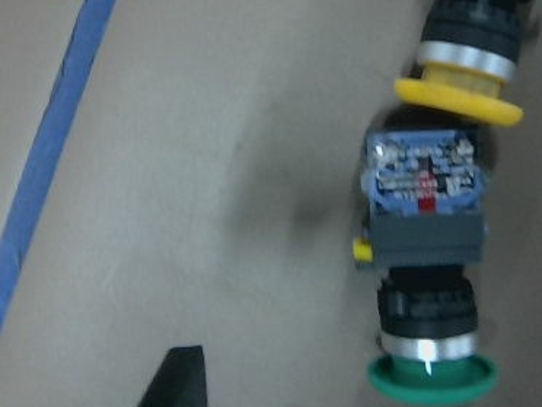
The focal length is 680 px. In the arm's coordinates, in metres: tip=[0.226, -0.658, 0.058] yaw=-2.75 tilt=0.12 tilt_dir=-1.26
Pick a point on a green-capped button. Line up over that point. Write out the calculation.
Green-capped button: pixel (426, 326)
Where the gripper would land: (397, 318)
Gap right in the picture ≈ 0.008 m
Gap up in the picture ≈ -0.002 m
Picture right, in the arm's axes = (cos(yaw), sin(yaw)) = (cos(-2.75), sin(-2.75)) = (-0.924, -0.382)
Picture up, in the arm's axes = (-sin(yaw), cos(yaw)) = (0.382, -0.924)
Move = gap right × picture right + gap up × picture up = 0.008 × (-0.924, -0.382) + (-0.002) × (0.382, -0.924) = (-0.008, -0.001) m
Target = tip + move = (0.226, -0.658) + (-0.008, -0.001) = (0.218, -0.659) m
Length of the move = √((-0.008)² + (-0.001)²) = 0.008 m
Already lined up (within 0.02 m)? 0.008 < 0.02, so yes
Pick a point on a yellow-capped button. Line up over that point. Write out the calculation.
Yellow-capped button: pixel (481, 12)
Where the gripper would land: (397, 318)
Gap right in the picture ≈ 0.025 m
Gap up in the picture ≈ 0.086 m
Picture right, in the arm's axes = (cos(yaw), sin(yaw)) = (cos(-2.75), sin(-2.75)) = (-0.924, -0.382)
Picture up, in the arm's axes = (-sin(yaw), cos(yaw)) = (0.382, -0.924)
Move = gap right × picture right + gap up × picture up = 0.025 × (-0.924, -0.382) + 0.086 × (0.382, -0.924) = (0.010, -0.089) m
Target = tip + move = (0.226, -0.658) + (0.010, -0.089) = (0.236, -0.747) m
Length of the move = √(0.010² + (-0.089)²) = 0.090 m
Already lined up (within 0.02 m)? 0.090 ≥ 0.02, so no
